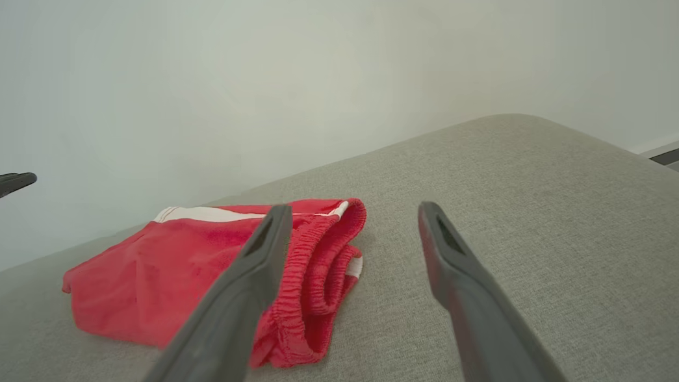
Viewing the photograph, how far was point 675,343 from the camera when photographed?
14.3 cm

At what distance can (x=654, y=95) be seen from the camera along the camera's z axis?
0.626 metres

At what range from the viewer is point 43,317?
324 mm

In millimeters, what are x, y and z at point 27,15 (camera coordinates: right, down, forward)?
(-486, -274, 520)

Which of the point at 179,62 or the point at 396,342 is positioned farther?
the point at 179,62

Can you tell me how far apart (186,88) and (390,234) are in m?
0.481

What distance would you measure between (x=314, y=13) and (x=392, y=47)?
0.143 m

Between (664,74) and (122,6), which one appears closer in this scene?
(122,6)

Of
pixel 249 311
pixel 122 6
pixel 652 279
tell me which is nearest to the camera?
pixel 249 311

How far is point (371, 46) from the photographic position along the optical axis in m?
0.568

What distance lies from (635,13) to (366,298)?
76.8 centimetres

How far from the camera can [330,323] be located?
0.211m

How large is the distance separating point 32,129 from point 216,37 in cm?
36.9

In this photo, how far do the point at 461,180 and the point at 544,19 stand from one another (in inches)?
18.04

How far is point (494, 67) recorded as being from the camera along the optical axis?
1.942ft

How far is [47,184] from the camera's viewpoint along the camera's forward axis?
631 mm

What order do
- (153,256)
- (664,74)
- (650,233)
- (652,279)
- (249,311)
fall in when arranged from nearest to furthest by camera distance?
(249,311) < (652,279) < (650,233) < (153,256) < (664,74)

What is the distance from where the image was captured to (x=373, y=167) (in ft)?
1.367

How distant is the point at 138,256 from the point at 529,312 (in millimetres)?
324

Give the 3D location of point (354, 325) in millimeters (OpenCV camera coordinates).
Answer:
(11, 93, 214)

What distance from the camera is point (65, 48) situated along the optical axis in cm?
54.3

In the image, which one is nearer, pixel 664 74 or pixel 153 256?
pixel 153 256

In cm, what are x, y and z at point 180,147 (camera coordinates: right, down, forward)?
(-29.2, -8.1, 62.1)
